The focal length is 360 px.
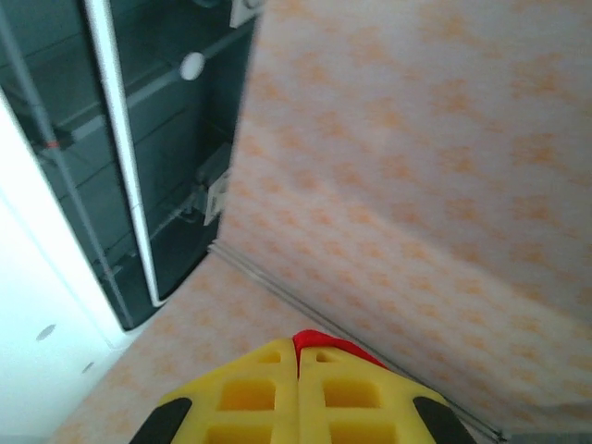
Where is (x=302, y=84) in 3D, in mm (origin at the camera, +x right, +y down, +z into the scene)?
(5, -207, 556)

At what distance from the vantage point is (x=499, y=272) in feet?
2.00

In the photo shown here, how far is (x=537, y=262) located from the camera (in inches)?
21.95

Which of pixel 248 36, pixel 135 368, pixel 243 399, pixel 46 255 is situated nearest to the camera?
pixel 243 399

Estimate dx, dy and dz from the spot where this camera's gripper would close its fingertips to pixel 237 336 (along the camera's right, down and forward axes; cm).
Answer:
(-16.5, 27.3, 85.7)

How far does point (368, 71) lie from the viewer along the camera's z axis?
1.605 feet

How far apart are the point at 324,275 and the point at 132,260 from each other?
10.497 ft

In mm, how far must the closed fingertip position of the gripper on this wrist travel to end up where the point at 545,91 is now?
447

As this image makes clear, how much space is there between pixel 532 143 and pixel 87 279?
3.05 m

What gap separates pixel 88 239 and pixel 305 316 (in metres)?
2.47

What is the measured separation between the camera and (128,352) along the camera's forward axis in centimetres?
86.2

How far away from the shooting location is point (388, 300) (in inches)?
32.82

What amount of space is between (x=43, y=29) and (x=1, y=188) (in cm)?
80.1

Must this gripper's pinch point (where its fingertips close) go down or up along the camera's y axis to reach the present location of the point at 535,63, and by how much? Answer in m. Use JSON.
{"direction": "up", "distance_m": 0.203}

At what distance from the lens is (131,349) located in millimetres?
869

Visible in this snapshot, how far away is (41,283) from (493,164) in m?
2.69

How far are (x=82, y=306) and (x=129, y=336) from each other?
4.461 feet

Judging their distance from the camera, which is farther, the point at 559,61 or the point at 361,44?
the point at 361,44

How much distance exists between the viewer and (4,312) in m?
2.16

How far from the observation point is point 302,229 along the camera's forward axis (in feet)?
2.68

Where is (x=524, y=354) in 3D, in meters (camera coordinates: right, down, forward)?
(0.453, 0.273, 0.721)

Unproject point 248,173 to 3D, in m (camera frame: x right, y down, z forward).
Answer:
(-0.110, -0.097, 0.771)

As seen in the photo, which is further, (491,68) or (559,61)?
(491,68)

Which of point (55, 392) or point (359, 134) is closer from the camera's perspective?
point (359, 134)

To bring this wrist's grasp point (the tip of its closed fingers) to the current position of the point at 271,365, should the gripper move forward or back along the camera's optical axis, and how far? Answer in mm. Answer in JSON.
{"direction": "back", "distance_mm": 18}

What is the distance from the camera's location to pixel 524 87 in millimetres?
407

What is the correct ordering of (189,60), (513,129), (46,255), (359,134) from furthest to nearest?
1. (189,60)
2. (46,255)
3. (359,134)
4. (513,129)
